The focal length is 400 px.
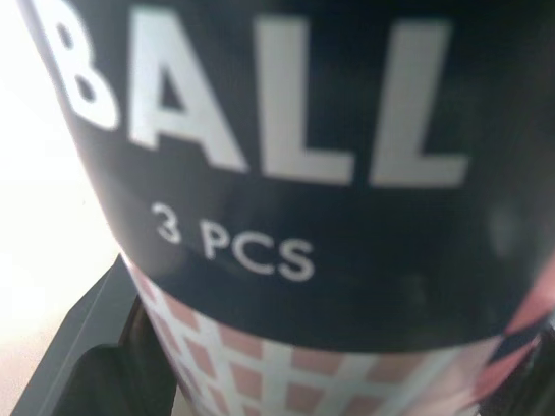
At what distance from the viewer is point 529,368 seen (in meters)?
0.06

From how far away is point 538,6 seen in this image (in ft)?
0.10

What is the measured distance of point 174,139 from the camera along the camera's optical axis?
39 millimetres

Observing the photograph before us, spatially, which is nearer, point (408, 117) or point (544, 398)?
point (408, 117)

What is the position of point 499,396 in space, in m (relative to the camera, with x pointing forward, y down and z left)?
(0.065, 0.031, -0.036)

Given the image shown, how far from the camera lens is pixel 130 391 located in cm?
6.2

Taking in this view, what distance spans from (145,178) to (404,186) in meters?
0.03

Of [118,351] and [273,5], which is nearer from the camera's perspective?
[273,5]

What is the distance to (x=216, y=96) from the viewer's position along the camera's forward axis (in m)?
0.03

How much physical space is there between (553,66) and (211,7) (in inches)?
1.09

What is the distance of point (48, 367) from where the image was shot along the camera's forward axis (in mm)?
55

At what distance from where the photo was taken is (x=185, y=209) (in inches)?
1.73

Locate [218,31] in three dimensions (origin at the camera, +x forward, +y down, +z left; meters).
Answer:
(0.031, -0.014, 0.005)

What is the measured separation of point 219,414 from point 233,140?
0.05 m

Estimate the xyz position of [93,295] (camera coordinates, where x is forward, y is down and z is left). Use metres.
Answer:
(0.063, 0.014, 0.029)

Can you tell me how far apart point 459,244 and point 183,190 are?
1.12 inches

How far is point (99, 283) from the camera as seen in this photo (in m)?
0.07

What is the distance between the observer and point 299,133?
0.112 feet
